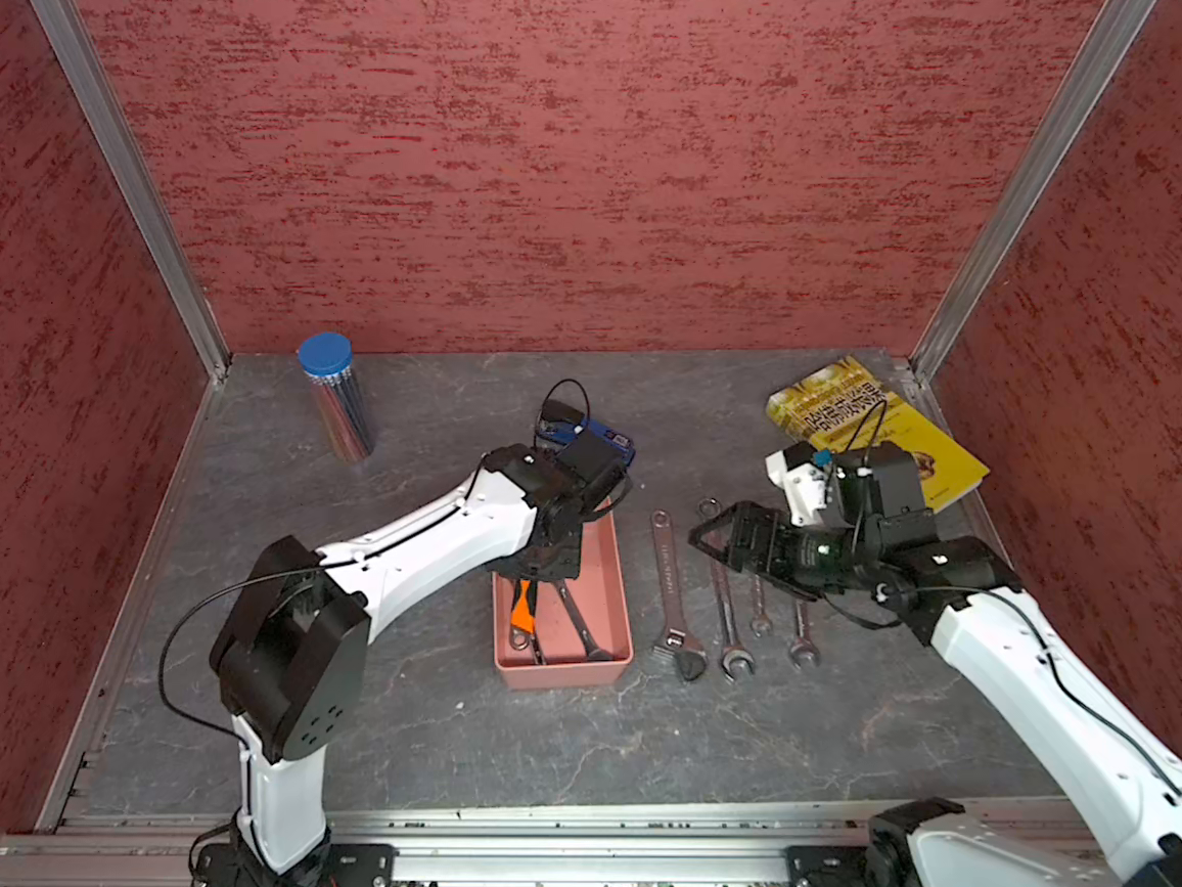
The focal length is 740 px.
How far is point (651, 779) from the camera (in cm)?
82.7
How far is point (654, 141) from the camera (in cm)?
96.3
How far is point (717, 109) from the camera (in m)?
0.932
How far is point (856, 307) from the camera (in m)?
1.187
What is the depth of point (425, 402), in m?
1.182
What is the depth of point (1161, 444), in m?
0.805
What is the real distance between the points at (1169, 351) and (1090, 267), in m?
0.162
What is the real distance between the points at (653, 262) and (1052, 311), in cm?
53.5
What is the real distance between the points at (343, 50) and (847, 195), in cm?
69.3
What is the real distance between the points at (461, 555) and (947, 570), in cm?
36.8
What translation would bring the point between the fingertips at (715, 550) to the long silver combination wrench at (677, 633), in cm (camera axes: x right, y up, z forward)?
-1.7, -12.5, 12.9
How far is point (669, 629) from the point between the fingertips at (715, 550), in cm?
18.1
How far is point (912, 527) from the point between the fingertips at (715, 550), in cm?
22.4
